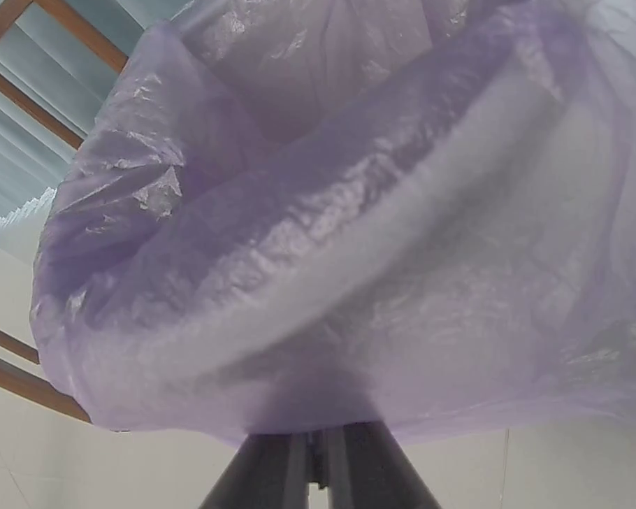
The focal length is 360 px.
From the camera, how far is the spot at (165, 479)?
The depth is 34.5 centimeters.

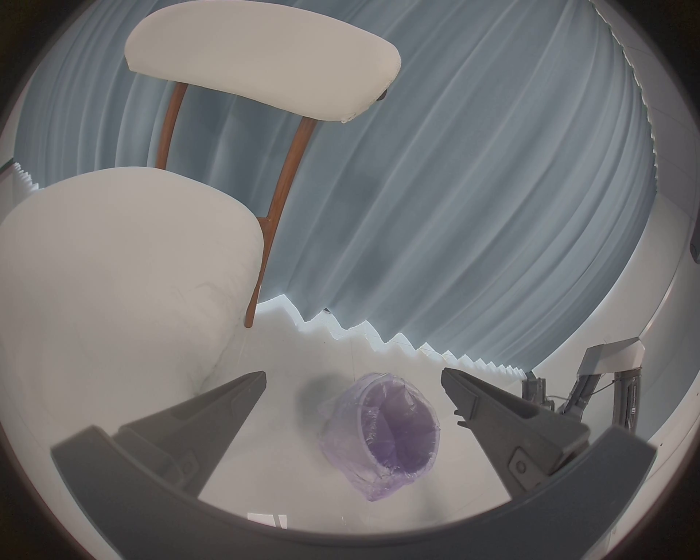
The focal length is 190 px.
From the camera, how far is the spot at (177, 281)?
The depth is 12.1 centimeters.

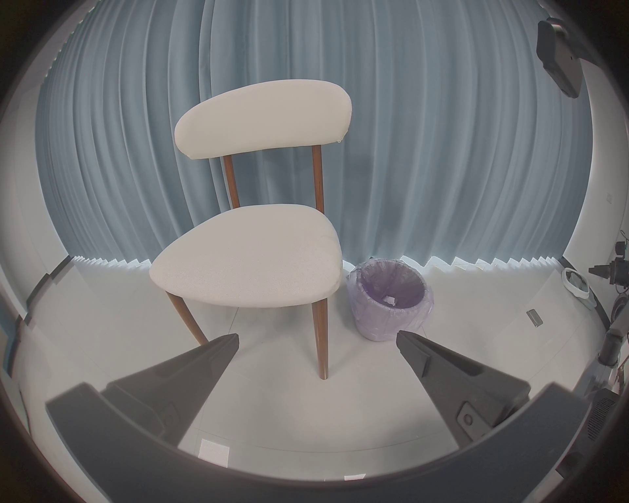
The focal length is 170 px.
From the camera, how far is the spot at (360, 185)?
The depth is 64.9 centimeters.

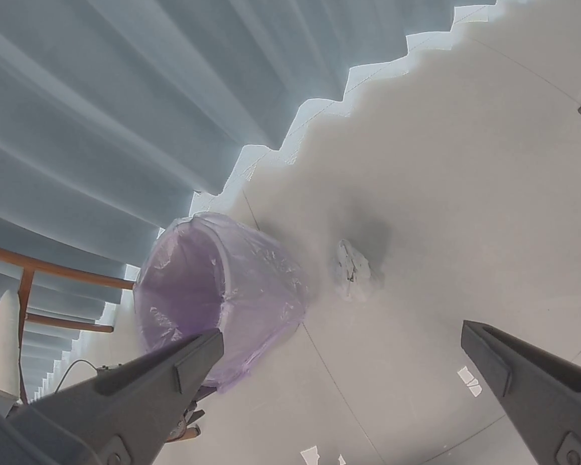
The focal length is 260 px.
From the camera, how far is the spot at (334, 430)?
The depth is 41.7 centimeters.

